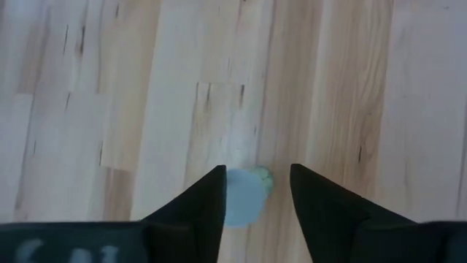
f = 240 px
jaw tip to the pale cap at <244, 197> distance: 12mm
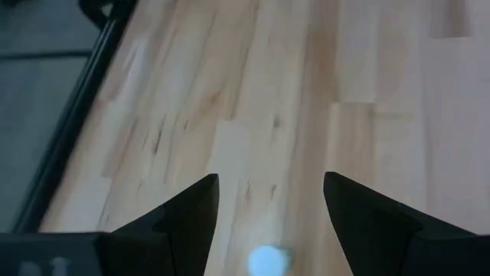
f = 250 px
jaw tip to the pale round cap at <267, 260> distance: 96mm
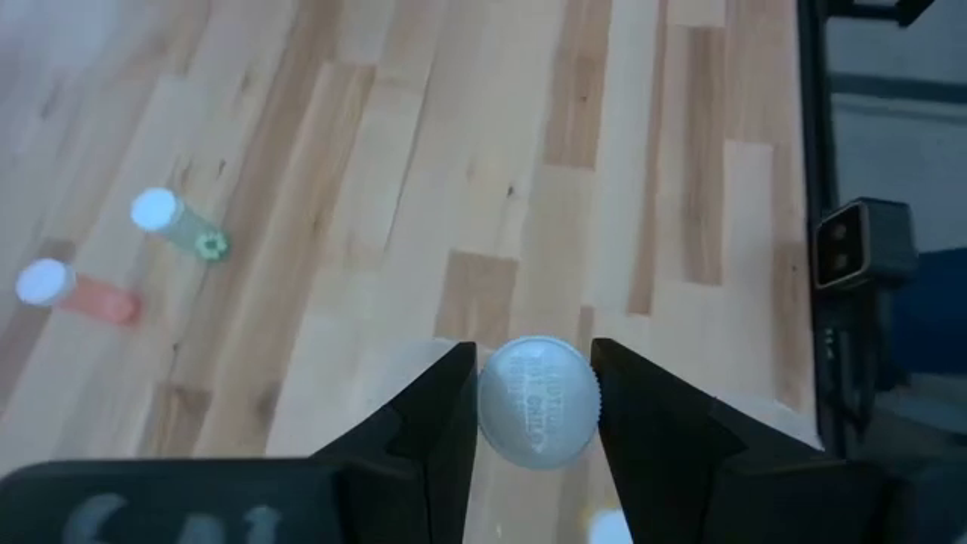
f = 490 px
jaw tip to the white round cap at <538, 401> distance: 14mm
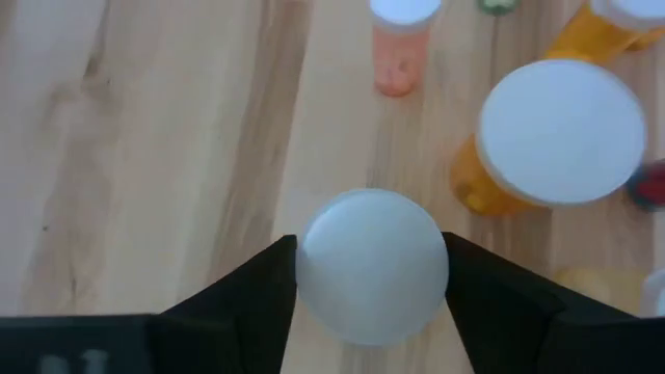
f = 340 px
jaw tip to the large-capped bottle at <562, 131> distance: 68mm
